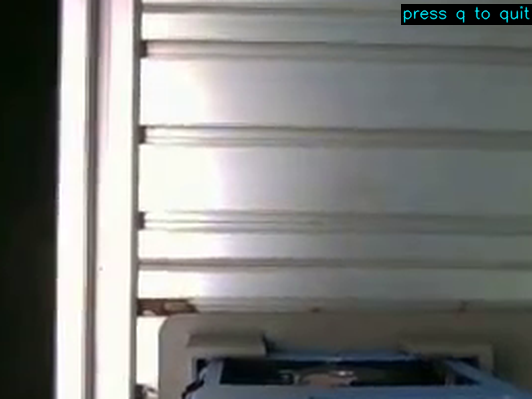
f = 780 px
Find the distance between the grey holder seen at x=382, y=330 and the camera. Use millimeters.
It's 362 millimetres away.
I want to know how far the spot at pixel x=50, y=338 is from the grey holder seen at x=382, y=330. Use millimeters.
They're about 925 millimetres apart.
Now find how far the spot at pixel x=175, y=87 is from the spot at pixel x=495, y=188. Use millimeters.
I'd say 157 millimetres.
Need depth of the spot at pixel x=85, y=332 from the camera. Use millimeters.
Its depth is about 360 millimetres.
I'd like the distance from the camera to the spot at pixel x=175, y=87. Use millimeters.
367 millimetres or so.
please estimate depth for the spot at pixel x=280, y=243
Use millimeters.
The depth is 366 millimetres.
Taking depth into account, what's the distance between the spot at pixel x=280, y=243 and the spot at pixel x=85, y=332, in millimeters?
That's roughly 99 millimetres.
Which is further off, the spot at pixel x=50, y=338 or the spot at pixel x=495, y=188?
The spot at pixel x=50, y=338 lies farther out.
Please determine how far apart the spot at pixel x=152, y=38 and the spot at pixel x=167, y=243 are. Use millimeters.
Around 96 millimetres.
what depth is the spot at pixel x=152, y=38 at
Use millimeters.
Somewhere near 368 millimetres.
